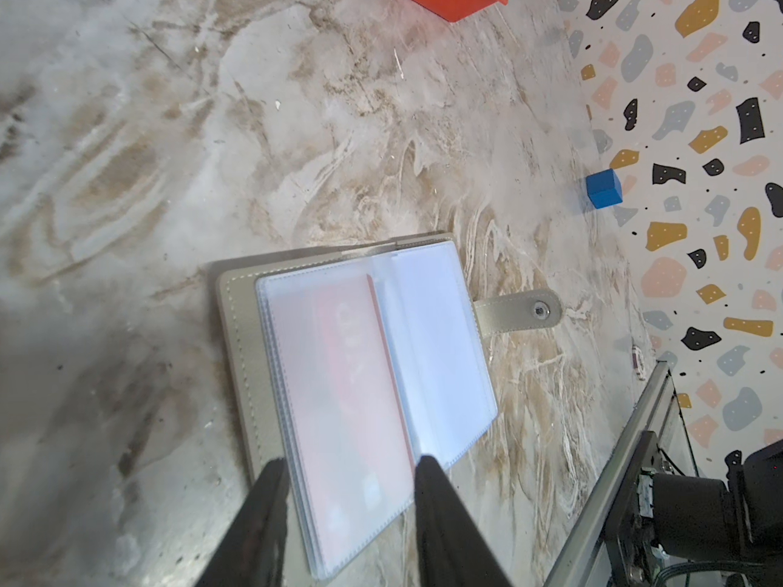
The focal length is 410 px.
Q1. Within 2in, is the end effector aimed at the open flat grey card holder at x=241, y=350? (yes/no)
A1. yes

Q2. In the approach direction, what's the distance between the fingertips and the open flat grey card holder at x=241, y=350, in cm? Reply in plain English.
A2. Ignoring sideways offset, the open flat grey card holder at x=241, y=350 is ahead of the fingertips along the tool axis by 4.7cm.

